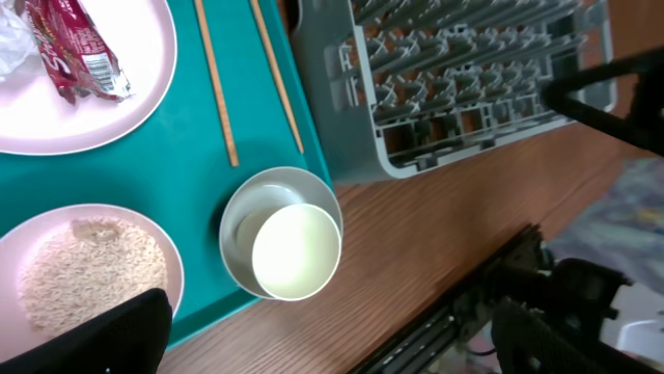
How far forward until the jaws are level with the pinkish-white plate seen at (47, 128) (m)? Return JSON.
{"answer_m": 0.175}
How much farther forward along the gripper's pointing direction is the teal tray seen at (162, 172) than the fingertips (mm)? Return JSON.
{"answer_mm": 200}
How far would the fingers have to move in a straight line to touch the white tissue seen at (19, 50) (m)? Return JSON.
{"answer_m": 0.256}
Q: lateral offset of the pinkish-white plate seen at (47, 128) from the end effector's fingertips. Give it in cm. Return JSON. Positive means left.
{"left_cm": 21.6}
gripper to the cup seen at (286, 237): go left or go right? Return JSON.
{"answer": "left"}
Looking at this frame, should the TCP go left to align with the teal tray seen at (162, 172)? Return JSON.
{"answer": true}
